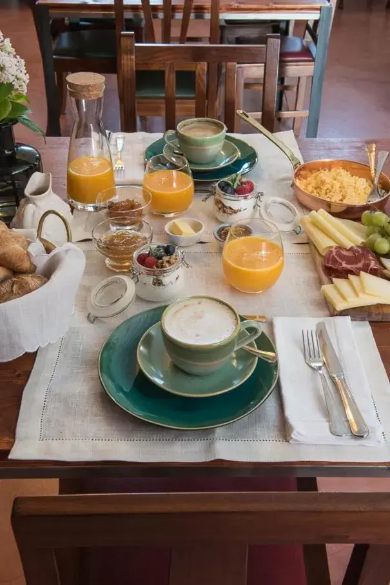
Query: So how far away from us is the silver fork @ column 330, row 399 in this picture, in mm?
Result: 1226 millimeters
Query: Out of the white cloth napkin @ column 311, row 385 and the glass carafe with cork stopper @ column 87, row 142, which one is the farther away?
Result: the glass carafe with cork stopper
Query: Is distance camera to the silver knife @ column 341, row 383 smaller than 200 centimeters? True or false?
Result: true
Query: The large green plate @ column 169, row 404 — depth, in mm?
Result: 1212 millimeters
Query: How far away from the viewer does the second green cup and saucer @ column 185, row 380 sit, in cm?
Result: 123.3 centimeters
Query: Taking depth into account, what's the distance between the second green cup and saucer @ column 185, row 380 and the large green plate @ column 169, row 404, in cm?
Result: 4.3 centimeters
